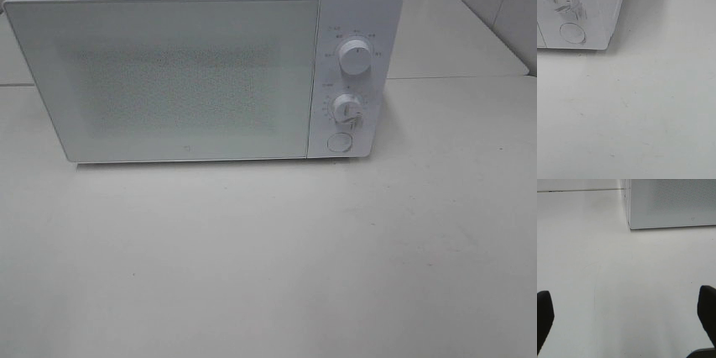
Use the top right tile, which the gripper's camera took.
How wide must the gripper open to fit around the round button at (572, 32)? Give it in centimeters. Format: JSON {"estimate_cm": 3.6}
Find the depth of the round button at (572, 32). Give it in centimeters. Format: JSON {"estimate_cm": 49.9}
